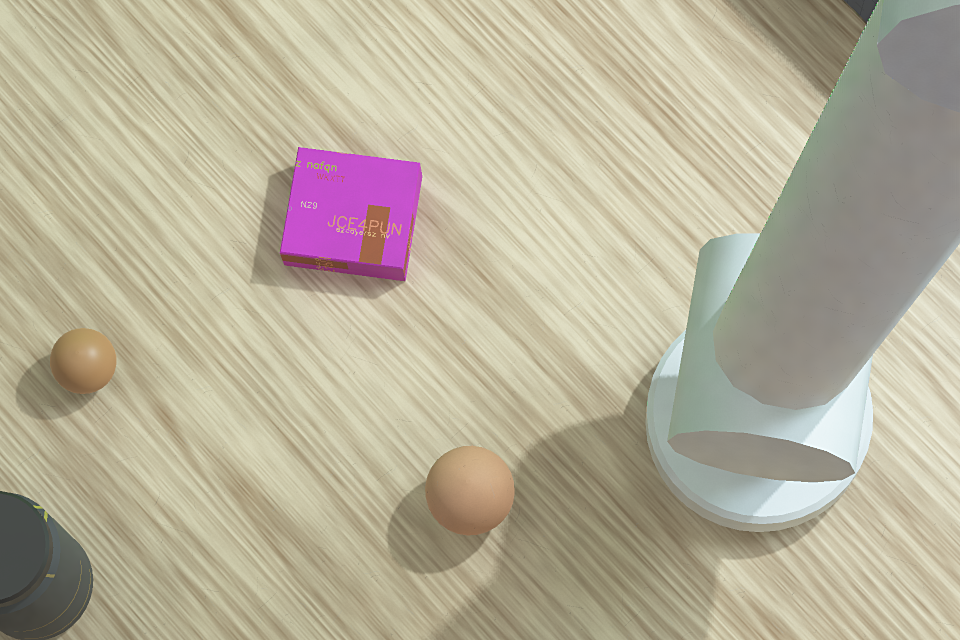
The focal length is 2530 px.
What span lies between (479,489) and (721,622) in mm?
178

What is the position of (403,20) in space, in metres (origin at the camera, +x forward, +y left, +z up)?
(1.720, 0.052, 0.204)

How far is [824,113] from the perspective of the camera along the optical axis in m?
1.084

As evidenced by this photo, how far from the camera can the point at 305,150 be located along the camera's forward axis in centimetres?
166.6

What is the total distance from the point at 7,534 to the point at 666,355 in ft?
1.408

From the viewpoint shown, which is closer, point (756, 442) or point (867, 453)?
point (756, 442)

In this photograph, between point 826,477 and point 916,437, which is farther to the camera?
point 916,437

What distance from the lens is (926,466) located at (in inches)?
64.01

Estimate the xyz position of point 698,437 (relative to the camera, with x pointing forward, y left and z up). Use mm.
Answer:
(1445, -125, -67)

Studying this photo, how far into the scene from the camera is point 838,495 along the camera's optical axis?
5.239 ft

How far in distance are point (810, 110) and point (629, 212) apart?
14.1cm

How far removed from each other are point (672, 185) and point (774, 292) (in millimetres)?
433

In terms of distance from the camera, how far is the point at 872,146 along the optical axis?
1021 millimetres

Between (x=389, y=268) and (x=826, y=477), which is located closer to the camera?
(x=826, y=477)

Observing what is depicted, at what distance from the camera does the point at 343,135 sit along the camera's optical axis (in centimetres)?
170.0

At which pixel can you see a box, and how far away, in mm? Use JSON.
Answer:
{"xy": [351, 214], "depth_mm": 1653}

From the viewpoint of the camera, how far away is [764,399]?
140.7 centimetres

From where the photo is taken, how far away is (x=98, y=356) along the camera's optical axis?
5.329 ft
